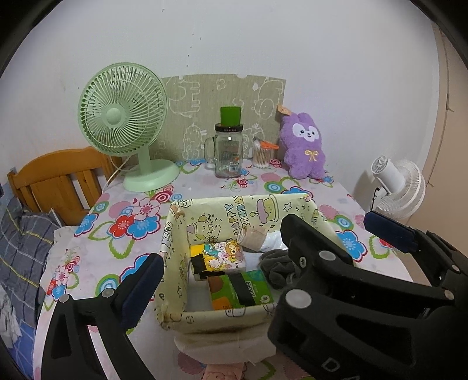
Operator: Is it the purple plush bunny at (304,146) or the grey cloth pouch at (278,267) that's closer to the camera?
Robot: It's the grey cloth pouch.
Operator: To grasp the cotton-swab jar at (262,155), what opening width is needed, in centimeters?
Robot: 6.9 cm
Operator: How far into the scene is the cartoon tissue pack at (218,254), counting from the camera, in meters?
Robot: It's roughly 0.240 m from the lens.
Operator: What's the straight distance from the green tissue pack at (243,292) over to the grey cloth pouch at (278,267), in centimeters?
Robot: Roughly 5.6 cm in a straight line.
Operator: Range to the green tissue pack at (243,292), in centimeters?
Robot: Estimated at 19.2 cm.
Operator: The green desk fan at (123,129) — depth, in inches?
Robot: The green desk fan at (123,129) sits about 11.3 in away.
